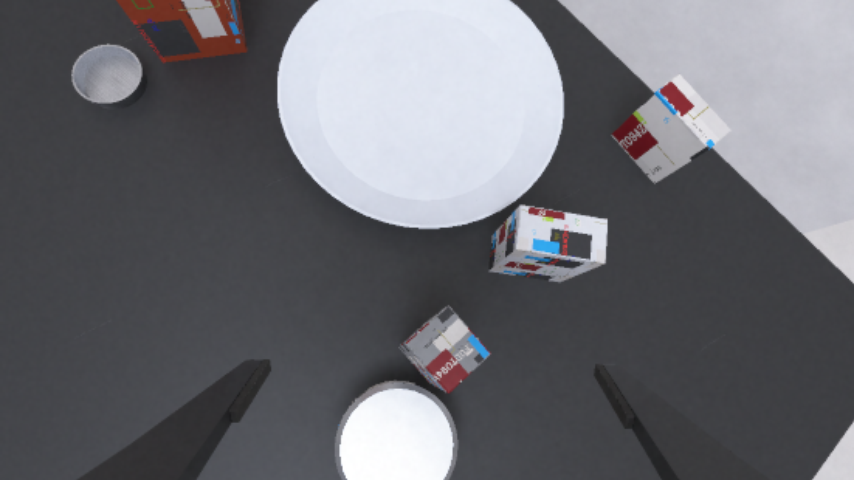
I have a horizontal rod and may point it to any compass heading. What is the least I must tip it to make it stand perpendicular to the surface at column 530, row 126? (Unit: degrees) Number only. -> 60
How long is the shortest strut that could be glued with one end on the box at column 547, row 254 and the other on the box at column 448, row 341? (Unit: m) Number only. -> 0.063
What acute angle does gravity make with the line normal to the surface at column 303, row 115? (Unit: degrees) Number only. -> 33
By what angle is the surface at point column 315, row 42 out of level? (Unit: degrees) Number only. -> 33
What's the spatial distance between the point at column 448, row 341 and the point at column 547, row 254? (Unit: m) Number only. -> 0.096
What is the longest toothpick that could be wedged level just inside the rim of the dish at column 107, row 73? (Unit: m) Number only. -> 0.049
